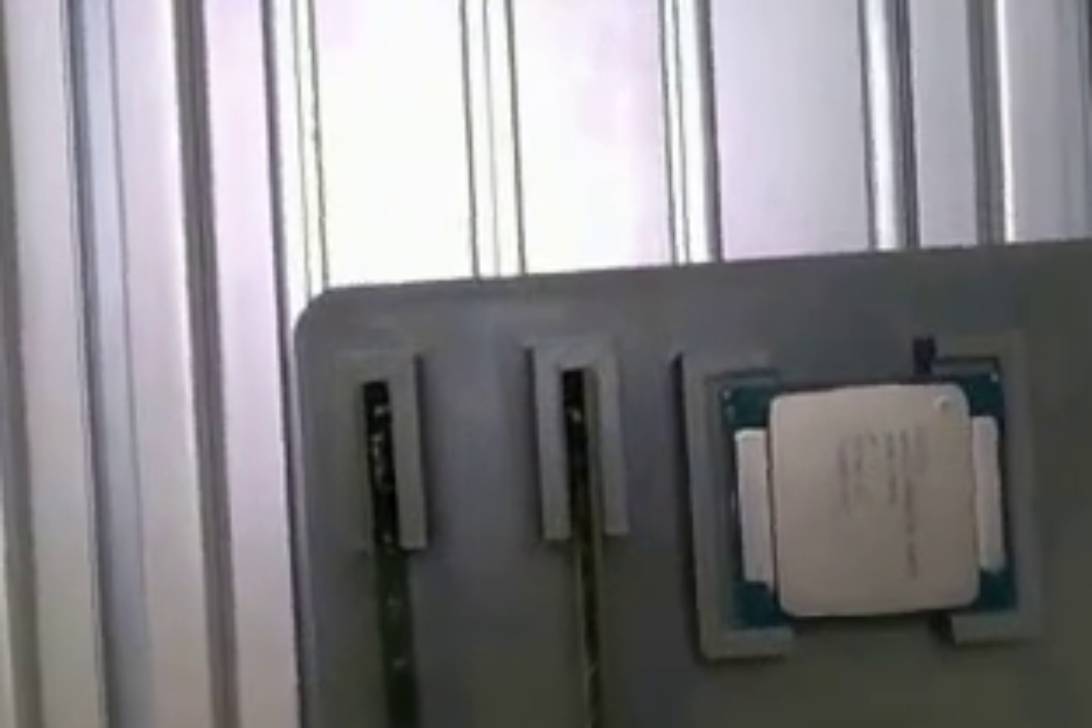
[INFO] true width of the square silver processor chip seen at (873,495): 4 cm
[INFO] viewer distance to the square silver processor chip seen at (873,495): 26 cm
